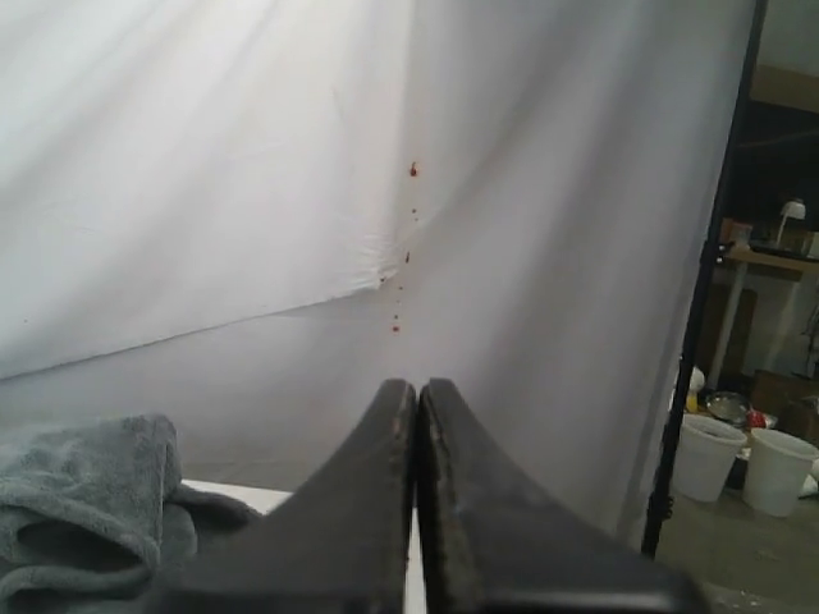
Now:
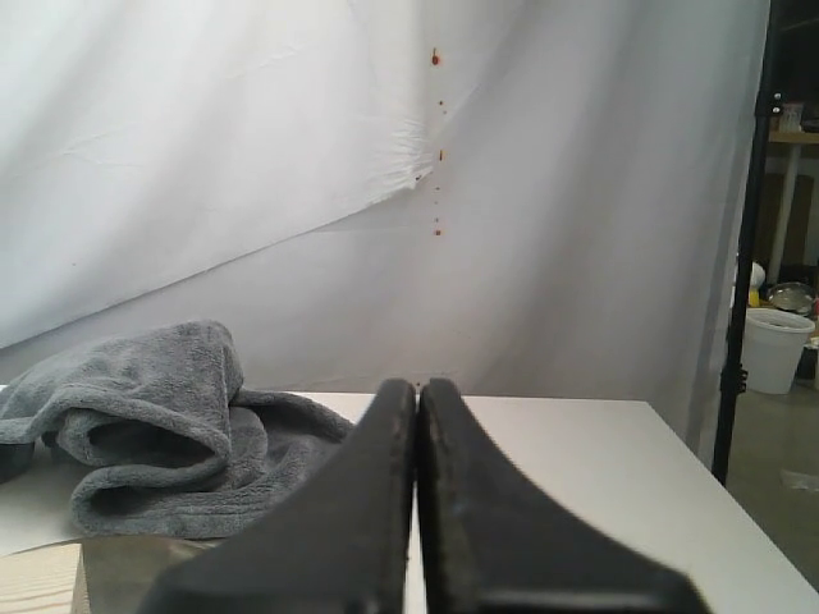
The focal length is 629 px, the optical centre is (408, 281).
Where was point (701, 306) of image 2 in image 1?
[635, 429]
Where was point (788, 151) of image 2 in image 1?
[736, 267]
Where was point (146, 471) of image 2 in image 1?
[70, 574]
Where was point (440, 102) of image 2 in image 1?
[413, 210]
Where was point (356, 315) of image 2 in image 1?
[304, 400]
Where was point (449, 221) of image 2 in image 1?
[408, 320]
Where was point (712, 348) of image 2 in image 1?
[642, 470]
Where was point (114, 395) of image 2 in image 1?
[50, 495]
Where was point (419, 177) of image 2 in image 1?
[383, 278]
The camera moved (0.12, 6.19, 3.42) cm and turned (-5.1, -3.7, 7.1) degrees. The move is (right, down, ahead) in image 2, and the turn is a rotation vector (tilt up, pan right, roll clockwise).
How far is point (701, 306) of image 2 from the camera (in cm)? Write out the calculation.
Same point in image 1: (635, 429)
Lens distortion: small
With the camera's turn undone = (635, 429) rotated by (5.1, 3.7, -7.1) degrees = (692, 342)
Parallax in y = 342 − 306 = 36 px
Pixels from centre = 342 − 281 = 61 px
Depth = (focal length × move down − pixels from centre × move ahead) ÷ parallax = (629 × 6.19 − 61 × 3.42) ÷ 36 = (3893.51 − 208.62) ÷ 36 = 3684.89 ÷ 36 = 102.4 cm
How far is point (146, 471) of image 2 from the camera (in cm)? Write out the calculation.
Same point in image 1: (70, 574)
Lens distortion: small
With the camera's turn undone = (70, 574) rotated by (5.1, 3.7, -7.1) degrees = (165, 535)
Parallax in y = 535 − 471 = 64 px
Pixels from centre = 535 − 281 = 254 px
Depth = (focal length × move down − pixels from centre × move ahead) ÷ parallax = (629 × 6.19 − 254 × 3.42) ÷ 64 = (3893.51 − 868.68) ÷ 64 = 3024.83 ÷ 64 = 47.3 cm
